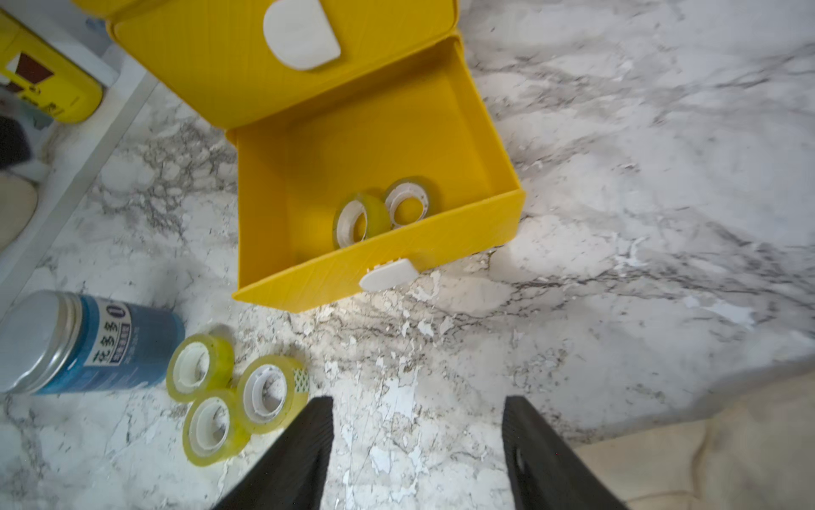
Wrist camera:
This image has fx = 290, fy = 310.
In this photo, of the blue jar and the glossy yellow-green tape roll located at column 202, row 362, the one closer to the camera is the blue jar.
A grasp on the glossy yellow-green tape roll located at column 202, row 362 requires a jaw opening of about 5.2 cm.
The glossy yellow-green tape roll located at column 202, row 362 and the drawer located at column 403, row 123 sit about 26.4 cm from each other.
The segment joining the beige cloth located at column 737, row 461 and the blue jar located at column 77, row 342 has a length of 38.7 cm.
